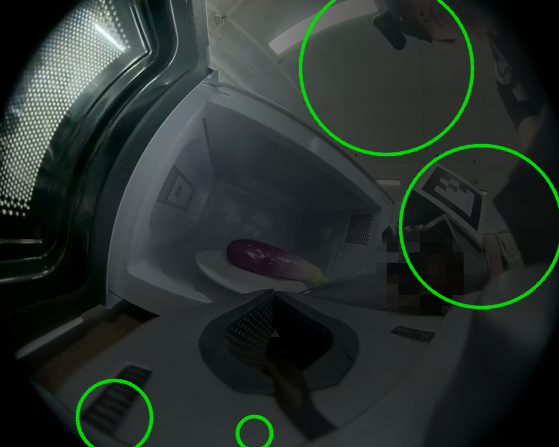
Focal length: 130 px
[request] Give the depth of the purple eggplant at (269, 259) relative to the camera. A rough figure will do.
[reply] around 184 mm
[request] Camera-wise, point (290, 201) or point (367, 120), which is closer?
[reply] point (290, 201)
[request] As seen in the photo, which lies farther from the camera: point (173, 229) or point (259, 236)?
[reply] point (259, 236)
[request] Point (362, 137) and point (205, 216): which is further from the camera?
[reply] point (362, 137)
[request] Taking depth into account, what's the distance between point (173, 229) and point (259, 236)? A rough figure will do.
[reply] around 230 mm
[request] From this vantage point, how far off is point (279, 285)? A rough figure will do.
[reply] around 170 mm
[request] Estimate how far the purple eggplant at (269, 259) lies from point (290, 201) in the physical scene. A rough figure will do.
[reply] around 209 mm
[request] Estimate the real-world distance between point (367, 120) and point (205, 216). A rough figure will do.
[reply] around 3430 mm
